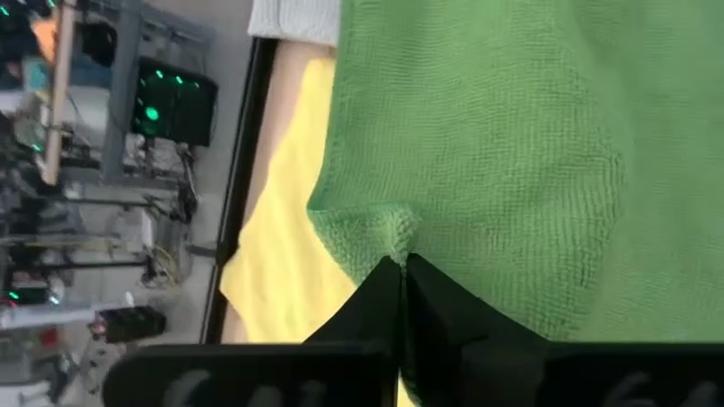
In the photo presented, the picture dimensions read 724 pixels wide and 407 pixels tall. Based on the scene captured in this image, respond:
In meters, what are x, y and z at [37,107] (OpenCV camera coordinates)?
(-2.130, -0.647, 2.358)

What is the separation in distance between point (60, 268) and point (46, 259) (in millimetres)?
227

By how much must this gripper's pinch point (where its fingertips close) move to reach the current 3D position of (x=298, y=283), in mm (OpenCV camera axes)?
(-72, 50, 226)

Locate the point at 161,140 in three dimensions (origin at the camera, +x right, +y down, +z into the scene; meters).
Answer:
(-1.485, -0.485, 2.647)

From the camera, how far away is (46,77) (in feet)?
7.729

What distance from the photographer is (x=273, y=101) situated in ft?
1.286

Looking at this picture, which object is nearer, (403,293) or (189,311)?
(403,293)

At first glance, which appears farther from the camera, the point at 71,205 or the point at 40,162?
the point at 71,205

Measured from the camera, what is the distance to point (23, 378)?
3.445m

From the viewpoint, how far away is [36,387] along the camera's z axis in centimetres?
358.0

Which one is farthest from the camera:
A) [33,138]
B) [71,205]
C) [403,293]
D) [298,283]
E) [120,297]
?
[120,297]

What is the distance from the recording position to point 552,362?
0.114 feet

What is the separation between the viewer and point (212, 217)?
2.485 metres

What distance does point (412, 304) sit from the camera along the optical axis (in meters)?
0.088

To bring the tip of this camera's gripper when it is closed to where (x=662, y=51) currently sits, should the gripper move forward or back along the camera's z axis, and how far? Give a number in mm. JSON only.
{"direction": "forward", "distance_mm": 43}

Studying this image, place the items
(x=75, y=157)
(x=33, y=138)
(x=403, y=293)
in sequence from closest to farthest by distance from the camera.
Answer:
(x=403, y=293)
(x=33, y=138)
(x=75, y=157)

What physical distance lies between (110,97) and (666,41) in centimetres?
306.7

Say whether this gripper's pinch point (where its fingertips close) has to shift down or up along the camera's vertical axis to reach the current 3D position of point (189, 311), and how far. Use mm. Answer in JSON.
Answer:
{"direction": "down", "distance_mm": 749}

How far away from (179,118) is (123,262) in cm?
157.0

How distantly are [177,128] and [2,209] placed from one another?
4.154 ft

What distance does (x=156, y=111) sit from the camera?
241.0 cm

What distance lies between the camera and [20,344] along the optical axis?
3.411 metres

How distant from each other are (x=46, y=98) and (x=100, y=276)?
6.127 feet

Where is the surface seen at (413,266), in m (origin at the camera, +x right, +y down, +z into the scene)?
(0.012, 0.015, 0.095)

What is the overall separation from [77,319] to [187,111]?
2505 mm

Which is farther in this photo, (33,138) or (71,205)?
(71,205)

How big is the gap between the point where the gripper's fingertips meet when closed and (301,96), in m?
0.280
